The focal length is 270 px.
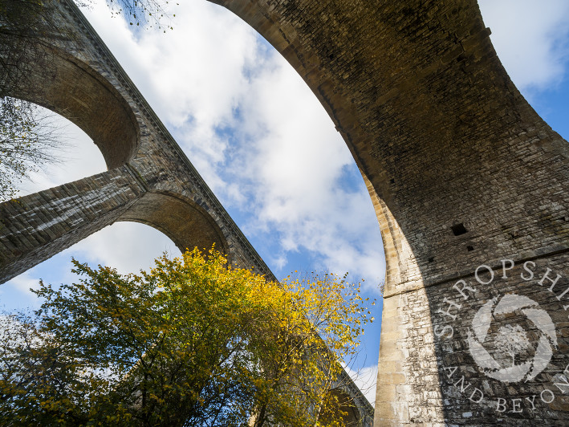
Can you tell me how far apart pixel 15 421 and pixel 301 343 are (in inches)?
214

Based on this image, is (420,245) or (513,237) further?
(420,245)

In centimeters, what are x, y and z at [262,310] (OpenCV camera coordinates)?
(-61, 264, 727)

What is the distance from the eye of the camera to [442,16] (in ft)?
20.5

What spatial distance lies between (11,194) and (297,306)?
711cm

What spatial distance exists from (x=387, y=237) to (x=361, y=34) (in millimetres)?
5460

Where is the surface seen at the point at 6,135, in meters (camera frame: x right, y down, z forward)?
(-4.66, -1.30, 4.46)

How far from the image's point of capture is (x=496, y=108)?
6903 mm

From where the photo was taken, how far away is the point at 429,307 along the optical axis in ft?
19.6

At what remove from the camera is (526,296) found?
201 inches

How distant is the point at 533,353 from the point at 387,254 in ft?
11.9

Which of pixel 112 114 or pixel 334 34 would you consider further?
pixel 112 114

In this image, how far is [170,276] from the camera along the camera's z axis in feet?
24.7

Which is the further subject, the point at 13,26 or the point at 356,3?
the point at 356,3

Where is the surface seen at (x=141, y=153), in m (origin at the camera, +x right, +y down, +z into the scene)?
(-5.14, -2.14, 9.61)

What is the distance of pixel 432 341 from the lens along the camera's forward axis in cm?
543

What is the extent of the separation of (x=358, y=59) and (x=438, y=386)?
768 centimetres

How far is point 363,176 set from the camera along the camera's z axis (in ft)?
28.5

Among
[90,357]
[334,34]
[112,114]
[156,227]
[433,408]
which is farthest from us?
[156,227]

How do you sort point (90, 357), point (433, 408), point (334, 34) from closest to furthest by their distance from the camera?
point (433, 408), point (90, 357), point (334, 34)

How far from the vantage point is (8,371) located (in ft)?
16.8

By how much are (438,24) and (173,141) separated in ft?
31.9

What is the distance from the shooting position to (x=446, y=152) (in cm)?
751
